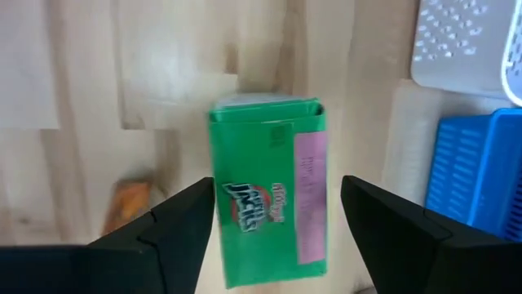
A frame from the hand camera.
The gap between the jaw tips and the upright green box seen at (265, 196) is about 1.5 cm.
